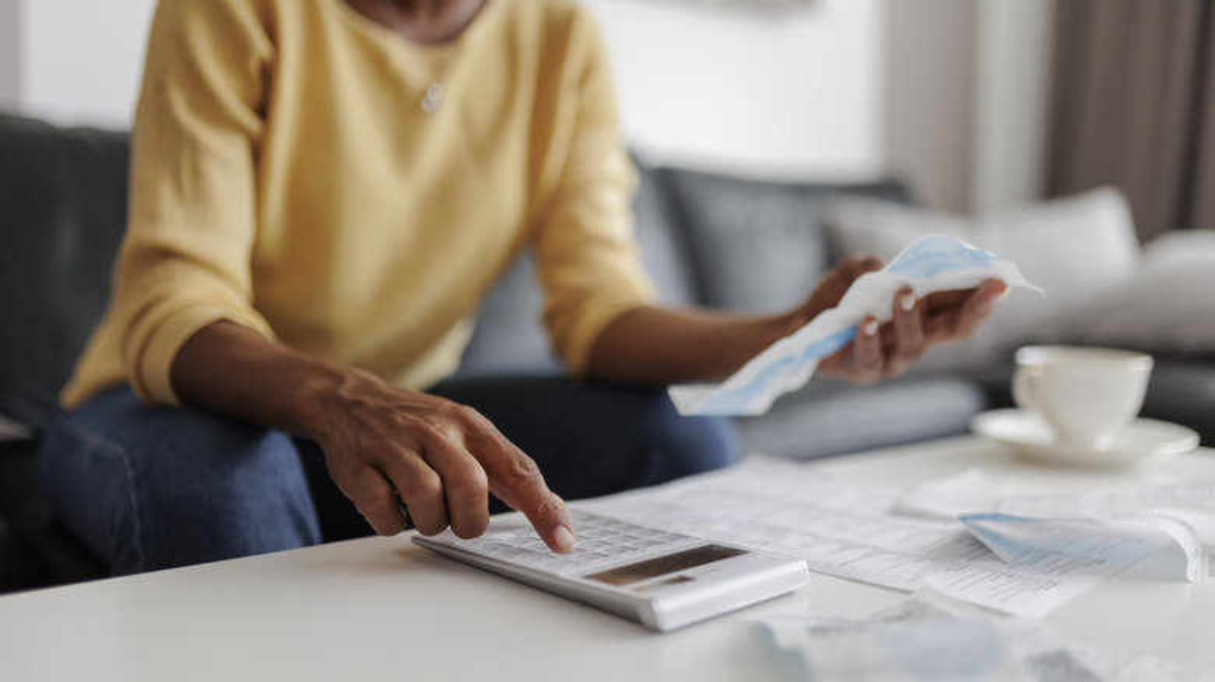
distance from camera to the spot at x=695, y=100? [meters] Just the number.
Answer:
1.88
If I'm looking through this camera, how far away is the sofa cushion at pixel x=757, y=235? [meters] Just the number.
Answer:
1.68
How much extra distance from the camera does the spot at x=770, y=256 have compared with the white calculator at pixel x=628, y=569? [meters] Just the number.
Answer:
1.11
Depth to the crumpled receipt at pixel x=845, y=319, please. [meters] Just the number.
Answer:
0.71
